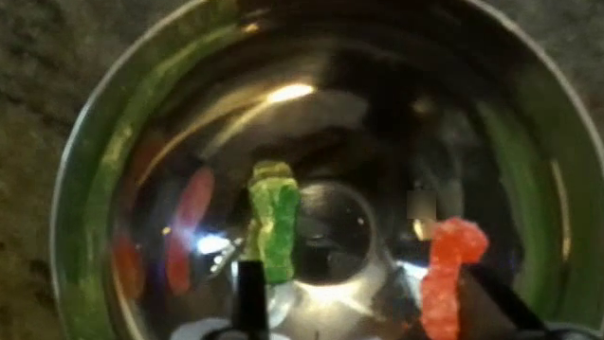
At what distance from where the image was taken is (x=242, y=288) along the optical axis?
0.479ft

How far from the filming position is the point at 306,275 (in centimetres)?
20.1

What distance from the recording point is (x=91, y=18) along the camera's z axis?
0.216m

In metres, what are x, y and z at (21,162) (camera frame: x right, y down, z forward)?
(-0.090, -0.003, 0.217)

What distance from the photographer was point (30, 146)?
21.7 cm

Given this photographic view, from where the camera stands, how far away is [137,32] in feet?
0.706

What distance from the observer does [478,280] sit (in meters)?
0.158

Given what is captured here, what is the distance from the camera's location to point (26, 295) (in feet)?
0.710

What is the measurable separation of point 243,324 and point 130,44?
4.53 inches

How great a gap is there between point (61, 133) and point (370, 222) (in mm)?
101

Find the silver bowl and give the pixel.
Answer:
(378,141)

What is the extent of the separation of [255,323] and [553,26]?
13.0cm

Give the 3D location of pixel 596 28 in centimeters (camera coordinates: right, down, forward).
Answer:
(8.1, -3.9, 20.8)

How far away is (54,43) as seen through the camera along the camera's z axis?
0.217 meters
